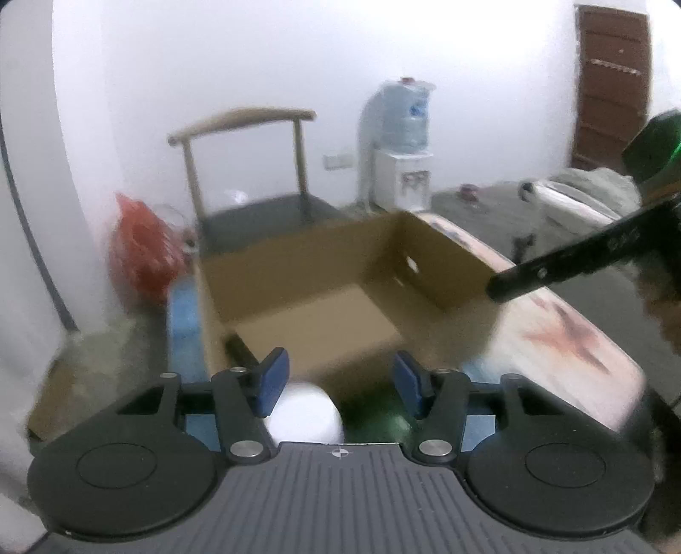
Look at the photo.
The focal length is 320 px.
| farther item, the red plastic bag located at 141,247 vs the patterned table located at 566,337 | The red plastic bag. |
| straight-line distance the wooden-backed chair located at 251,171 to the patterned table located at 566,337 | 1.67 m. |
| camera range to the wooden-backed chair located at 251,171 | 1.66 m. |
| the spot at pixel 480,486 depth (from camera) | 0.05 m. |
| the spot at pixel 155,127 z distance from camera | 1.29 m. |
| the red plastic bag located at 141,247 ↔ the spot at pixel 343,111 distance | 1.28 m. |
